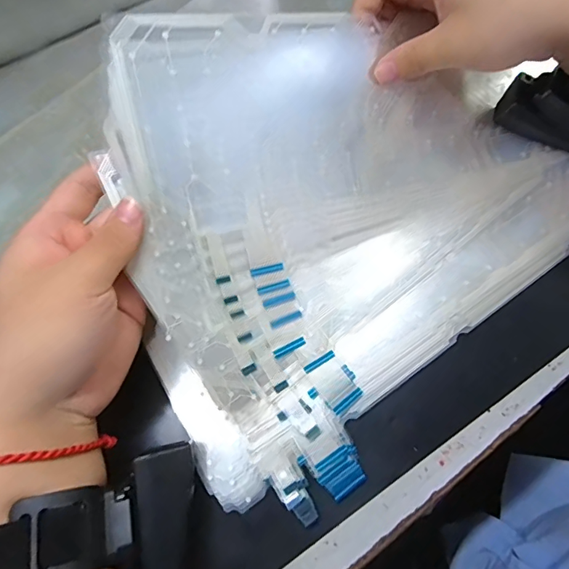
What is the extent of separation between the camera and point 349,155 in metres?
0.282

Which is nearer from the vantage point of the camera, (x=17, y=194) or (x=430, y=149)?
(x=430, y=149)

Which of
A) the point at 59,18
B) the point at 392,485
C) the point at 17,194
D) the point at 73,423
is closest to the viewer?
the point at 73,423

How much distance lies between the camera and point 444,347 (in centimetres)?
27.1

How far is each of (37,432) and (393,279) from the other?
8.08 inches

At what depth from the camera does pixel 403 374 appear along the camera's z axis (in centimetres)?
26.9

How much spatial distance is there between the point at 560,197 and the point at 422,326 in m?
0.138

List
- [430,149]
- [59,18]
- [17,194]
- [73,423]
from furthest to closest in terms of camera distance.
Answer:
1. [59,18]
2. [17,194]
3. [430,149]
4. [73,423]

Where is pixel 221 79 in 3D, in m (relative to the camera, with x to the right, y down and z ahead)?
(-0.035, -0.118, 0.249)

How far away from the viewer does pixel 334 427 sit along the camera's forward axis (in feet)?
0.856

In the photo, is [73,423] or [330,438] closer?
[73,423]

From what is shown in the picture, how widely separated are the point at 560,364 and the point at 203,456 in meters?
0.225

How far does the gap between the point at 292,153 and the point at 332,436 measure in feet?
0.567

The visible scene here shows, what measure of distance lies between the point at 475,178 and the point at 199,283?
7.89 inches

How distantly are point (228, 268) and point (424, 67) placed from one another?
176mm

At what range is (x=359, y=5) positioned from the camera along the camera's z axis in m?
0.263

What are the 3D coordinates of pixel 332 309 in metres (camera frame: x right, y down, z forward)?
(0.031, 0.015, 0.277)

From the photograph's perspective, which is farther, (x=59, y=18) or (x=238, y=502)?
(x=59, y=18)

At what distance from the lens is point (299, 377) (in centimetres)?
26.7

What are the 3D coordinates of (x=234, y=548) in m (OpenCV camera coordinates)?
(-0.026, 0.144, 0.253)

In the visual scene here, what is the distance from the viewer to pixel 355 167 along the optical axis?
11.18 inches

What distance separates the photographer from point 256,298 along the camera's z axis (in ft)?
0.892

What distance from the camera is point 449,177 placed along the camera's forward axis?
295mm
